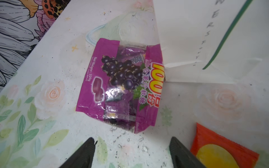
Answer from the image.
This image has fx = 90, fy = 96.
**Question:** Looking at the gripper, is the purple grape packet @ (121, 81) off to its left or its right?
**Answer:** left

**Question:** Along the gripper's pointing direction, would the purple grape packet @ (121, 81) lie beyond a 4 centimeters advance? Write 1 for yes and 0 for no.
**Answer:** 1

